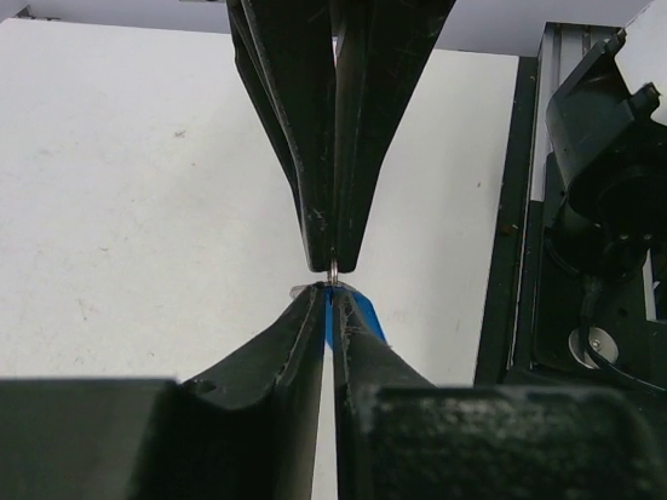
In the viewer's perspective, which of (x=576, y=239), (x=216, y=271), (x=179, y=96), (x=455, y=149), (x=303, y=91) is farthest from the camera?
(x=179, y=96)

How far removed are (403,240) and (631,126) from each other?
186mm

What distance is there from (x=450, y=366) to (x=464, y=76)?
0.316 meters

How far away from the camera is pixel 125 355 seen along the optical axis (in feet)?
1.135

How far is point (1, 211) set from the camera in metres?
0.448

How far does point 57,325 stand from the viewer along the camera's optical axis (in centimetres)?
36.7

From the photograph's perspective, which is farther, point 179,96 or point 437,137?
point 179,96

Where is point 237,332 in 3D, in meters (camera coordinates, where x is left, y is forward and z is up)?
(0.069, 0.346, -0.059)

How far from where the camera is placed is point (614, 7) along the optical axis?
486 mm

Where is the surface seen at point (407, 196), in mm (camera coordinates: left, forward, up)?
(-63, 402, 45)

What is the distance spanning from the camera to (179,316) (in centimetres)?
36.0

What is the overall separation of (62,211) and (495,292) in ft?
1.262

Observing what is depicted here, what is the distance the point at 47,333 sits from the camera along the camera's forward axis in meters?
0.364

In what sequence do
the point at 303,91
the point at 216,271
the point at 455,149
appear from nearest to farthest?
the point at 303,91, the point at 216,271, the point at 455,149

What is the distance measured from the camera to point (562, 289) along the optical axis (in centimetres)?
32.7

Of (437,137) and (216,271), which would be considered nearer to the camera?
(216,271)

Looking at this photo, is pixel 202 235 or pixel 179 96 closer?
pixel 202 235

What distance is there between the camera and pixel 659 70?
0.687 ft

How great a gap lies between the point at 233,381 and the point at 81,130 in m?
0.519

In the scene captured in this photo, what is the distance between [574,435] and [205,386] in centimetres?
5.6

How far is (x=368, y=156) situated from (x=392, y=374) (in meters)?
0.063

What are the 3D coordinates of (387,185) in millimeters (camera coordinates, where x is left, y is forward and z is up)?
(-47, 412, 56)

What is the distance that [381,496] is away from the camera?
29mm
